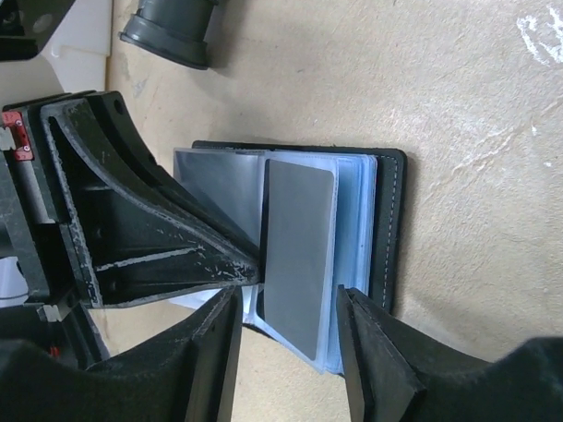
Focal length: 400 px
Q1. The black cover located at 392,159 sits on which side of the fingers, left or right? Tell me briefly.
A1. The answer is right.

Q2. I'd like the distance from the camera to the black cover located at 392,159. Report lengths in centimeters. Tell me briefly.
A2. Somewhere near 15.9 centimetres.

